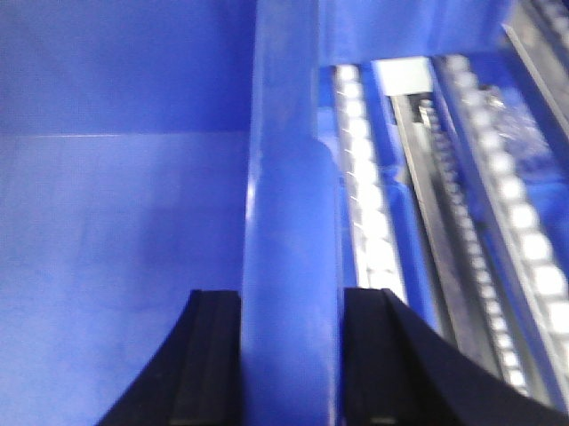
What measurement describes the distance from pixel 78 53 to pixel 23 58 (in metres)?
0.032

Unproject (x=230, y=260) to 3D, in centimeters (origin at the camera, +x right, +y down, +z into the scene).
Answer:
(-3.2, 4.0, 28.1)

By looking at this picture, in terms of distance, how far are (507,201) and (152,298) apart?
0.380m

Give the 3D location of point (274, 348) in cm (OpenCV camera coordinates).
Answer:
(-0.1, 3.2, 9.4)

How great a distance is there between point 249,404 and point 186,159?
0.755 ft

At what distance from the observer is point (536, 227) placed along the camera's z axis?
1.460 feet

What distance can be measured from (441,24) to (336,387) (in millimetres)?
533

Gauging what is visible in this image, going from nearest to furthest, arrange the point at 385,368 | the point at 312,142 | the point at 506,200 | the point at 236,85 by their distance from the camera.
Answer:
the point at 385,368
the point at 312,142
the point at 236,85
the point at 506,200

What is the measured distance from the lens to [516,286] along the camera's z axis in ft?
1.362

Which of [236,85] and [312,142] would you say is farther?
[236,85]

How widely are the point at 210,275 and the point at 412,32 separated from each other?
41.6 centimetres

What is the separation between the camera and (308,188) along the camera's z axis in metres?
0.111

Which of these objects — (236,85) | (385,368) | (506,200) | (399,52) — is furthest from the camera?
(399,52)

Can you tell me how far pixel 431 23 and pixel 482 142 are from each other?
154mm

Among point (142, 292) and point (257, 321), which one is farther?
point (142, 292)

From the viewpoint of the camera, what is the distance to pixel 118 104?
27.6 centimetres

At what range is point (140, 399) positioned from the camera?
2.92 inches

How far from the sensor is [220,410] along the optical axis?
7.3cm

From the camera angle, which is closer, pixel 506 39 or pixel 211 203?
pixel 211 203

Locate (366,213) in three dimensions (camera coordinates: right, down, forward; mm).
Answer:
(92, 16, 465)

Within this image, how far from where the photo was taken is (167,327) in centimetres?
26.4

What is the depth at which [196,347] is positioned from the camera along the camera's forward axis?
0.293ft

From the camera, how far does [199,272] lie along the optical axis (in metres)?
0.272
